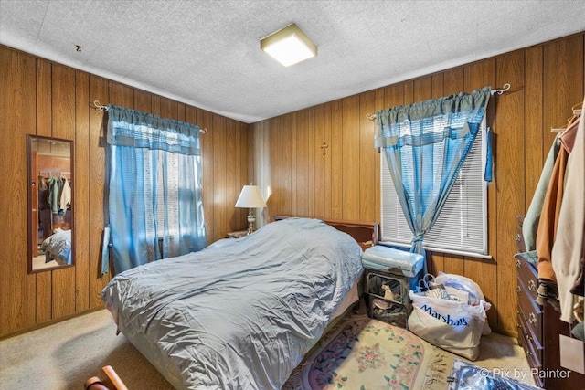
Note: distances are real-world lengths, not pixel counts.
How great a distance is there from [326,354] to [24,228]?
9.59 ft

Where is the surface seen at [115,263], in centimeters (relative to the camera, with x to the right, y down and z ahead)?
(-199, 77, 270)

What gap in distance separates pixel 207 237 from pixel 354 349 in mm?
2530

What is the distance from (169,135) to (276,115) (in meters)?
1.59

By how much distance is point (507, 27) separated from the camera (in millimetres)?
1831

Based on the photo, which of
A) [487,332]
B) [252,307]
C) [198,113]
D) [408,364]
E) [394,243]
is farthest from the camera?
[198,113]

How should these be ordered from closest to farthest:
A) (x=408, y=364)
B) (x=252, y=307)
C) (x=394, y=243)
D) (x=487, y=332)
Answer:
1. (x=252, y=307)
2. (x=408, y=364)
3. (x=487, y=332)
4. (x=394, y=243)

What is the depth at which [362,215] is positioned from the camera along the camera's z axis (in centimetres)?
298

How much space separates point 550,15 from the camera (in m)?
1.70

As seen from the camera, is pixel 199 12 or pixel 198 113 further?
pixel 198 113

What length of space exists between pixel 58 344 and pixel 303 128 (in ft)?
11.3

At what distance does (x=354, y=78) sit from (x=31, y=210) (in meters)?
3.44

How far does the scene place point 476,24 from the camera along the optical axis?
179cm

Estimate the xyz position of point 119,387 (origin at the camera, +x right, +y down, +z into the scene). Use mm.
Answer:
(-460, 512, 637)

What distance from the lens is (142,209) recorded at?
2861 millimetres

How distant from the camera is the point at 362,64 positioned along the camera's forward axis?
7.69 feet

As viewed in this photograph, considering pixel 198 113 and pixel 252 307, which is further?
pixel 198 113

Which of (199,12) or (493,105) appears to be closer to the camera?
(199,12)

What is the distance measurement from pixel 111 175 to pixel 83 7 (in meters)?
1.57

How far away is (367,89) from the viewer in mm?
2879

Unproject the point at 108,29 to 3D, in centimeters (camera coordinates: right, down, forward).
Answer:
(-143, -128, 186)

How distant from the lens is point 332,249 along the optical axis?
231 cm

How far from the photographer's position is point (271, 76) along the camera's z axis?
2578 mm
